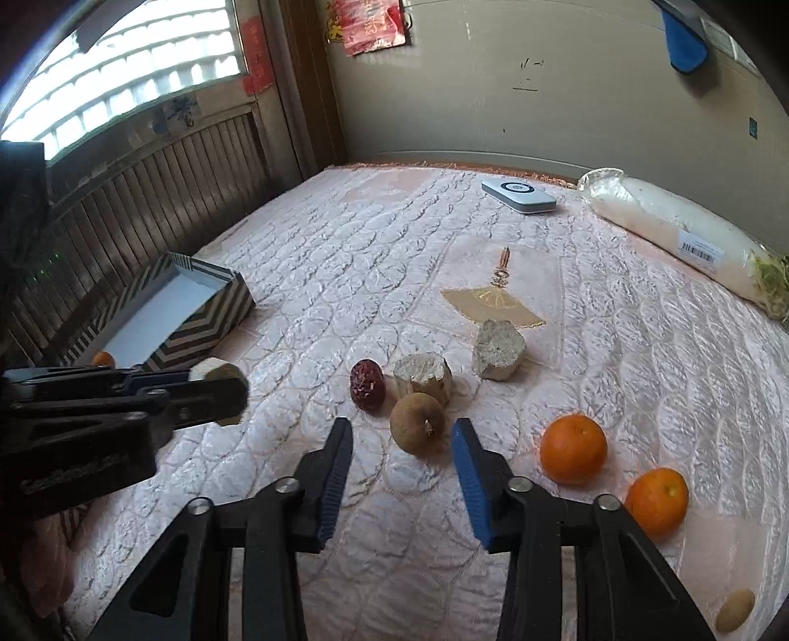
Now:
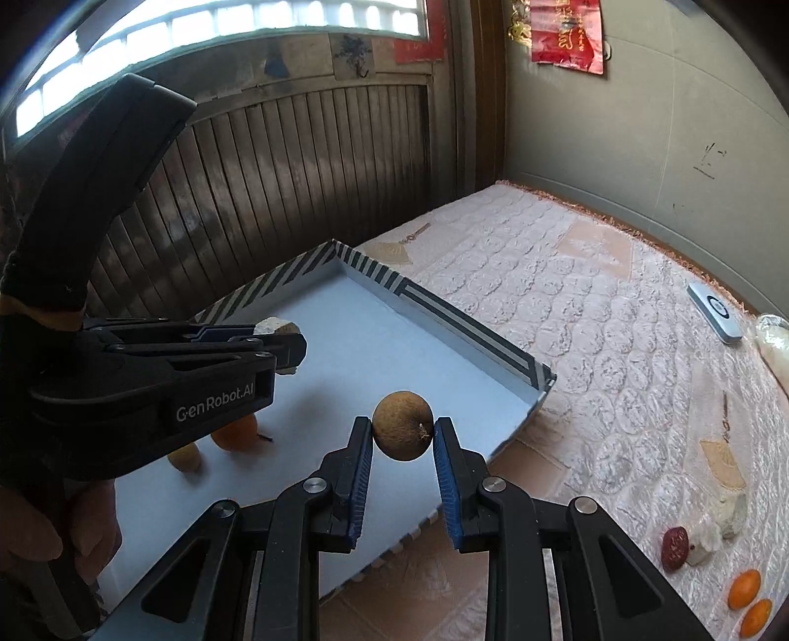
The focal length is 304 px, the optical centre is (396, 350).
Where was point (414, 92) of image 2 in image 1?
[243, 121]
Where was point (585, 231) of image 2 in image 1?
[381, 179]
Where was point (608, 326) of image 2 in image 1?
[351, 237]
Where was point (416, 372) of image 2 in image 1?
hidden
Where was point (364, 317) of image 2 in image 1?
[182, 294]
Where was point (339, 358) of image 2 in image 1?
[163, 320]
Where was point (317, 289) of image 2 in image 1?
[164, 288]
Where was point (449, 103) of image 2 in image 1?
[278, 119]
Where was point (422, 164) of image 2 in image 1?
[264, 177]
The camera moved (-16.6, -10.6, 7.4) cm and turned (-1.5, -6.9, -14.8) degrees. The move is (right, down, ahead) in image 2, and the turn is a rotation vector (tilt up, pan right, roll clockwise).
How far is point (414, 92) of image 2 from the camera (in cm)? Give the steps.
Match in image 1: (243, 121)
Lens distortion: too large to triangulate
Depth by eye ≈ 38.4 cm
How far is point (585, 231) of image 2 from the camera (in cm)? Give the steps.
Match in image 1: (381, 179)
Lens distortion: too large to triangulate
Depth by eye ≈ 34.1 cm
